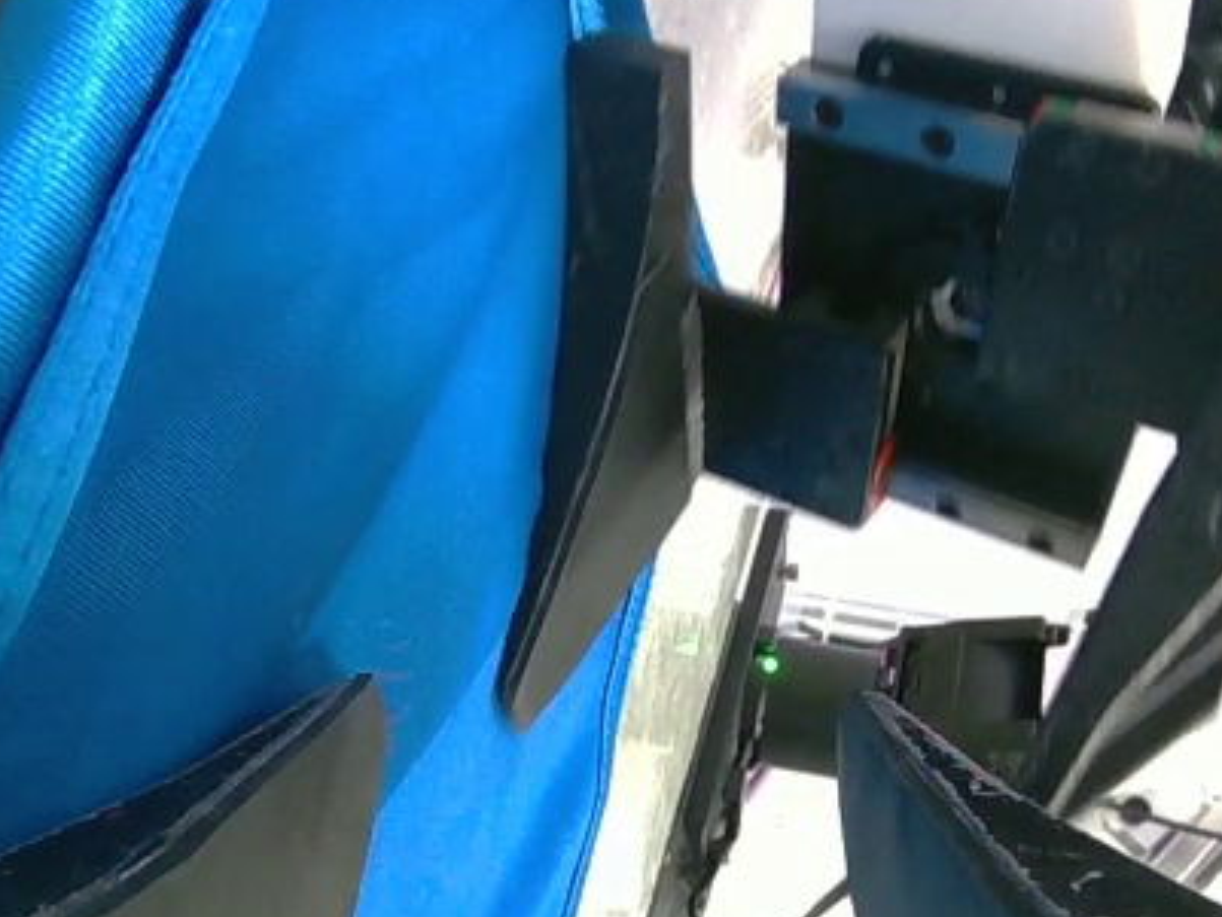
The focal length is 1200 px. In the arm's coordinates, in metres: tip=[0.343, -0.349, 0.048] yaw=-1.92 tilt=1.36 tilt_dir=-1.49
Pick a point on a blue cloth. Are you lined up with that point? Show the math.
Blue cloth: at (181, 443)
Spot straight below the gripper: (345, 675)
Gap right in the picture ~ -0.028 m
Gap up in the picture ~ 0.043 m
Picture right, in the arm's axes = (cos(yaw), sin(yaw)) = (cos(-1.92), sin(-1.92)) = (-0.342, -0.940)
Picture up, in the arm's axes = (-sin(yaw), cos(yaw)) = (0.940, -0.342)
Move = gap right * picture right + gap up * picture up = -0.028 * (-0.342, -0.940) + 0.043 * (0.940, -0.342) = (0.050, 0.012) m
New position = tip + move = (0.343, -0.349) + (0.050, 0.012) = (0.393, -0.337) m
Distance to move = sqrt(0.050**2 + 0.012**2) = 0.051 m
Lined up (within 0.02 m)? 0.051 >= 0.02, so no
